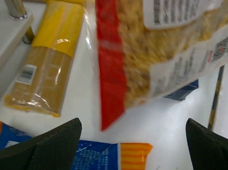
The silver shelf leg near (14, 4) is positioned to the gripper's left.
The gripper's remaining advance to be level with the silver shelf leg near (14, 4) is 22.5 cm.
